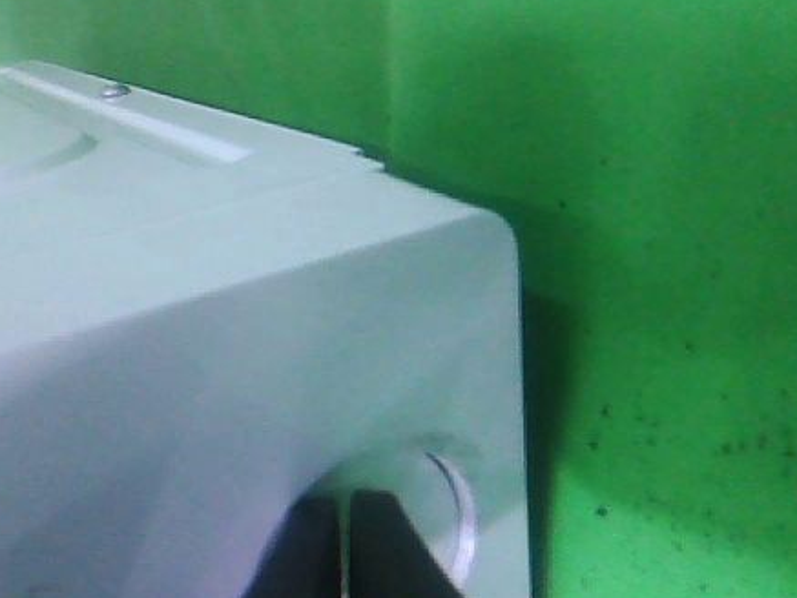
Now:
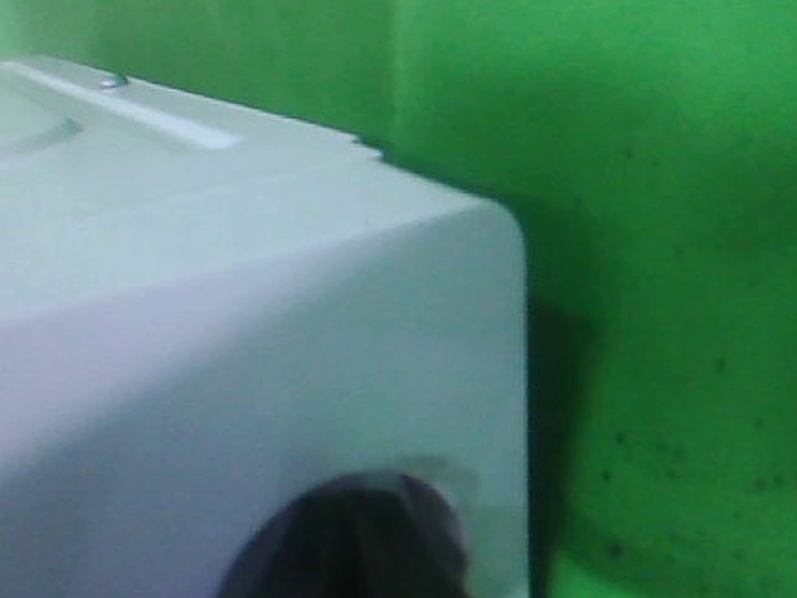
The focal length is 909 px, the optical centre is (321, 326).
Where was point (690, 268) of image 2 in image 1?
[663, 261]
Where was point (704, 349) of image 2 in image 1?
[677, 331]
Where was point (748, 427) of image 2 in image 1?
[716, 399]
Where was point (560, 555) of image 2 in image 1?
[551, 517]
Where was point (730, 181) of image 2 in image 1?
[697, 185]
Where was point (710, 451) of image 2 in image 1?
[683, 421]
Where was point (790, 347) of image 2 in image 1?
[751, 329]
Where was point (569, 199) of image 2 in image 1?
[554, 199]
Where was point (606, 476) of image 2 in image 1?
[592, 446]
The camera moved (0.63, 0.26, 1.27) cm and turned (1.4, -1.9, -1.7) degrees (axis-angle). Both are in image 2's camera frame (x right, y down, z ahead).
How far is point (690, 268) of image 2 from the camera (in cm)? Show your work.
Same point in image 1: (663, 261)
Lens distortion: small
Without the rotation = (663, 261) rotated by (-1.4, 1.9, 1.7) degrees = (699, 293)
Disparity in y = 293 - 268 = 25 px
Pixels from centre = 293 - 326 = -33 px
Depth = (focal length × move down - pixels from centre × move ahead) / disparity = (909 × 0.26 - (-33) × 1.27) / 25 = (236.34 - (-41.91)) / 25 = 278.25 / 25 = 11.1 cm
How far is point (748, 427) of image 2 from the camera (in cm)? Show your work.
Same point in image 1: (716, 399)
Lens distortion: small
Without the rotation = (716, 399) rotated by (-1.4, 1.9, 1.7) degrees = (751, 435)
Disparity in y = 435 - 427 = 8 px, too small to triangulate
Depth ≈ 10.2 cm
